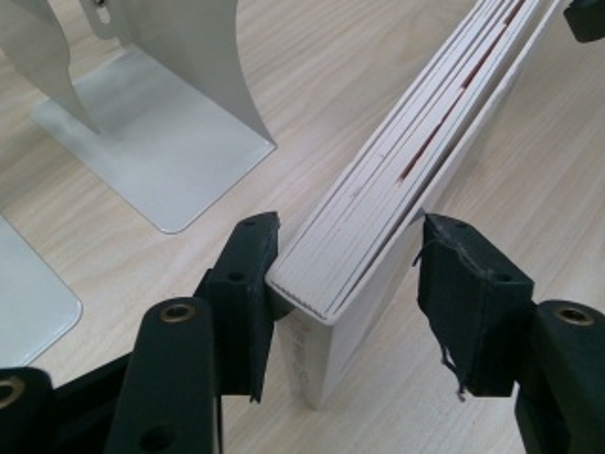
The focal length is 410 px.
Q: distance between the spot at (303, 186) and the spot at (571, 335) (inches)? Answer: 7.4
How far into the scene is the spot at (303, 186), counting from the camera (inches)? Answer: 9.5
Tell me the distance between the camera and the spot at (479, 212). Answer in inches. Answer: 9.3
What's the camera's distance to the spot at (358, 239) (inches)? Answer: 3.7
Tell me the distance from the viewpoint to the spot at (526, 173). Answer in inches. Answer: 9.8
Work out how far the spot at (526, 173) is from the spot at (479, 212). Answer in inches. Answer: 1.8
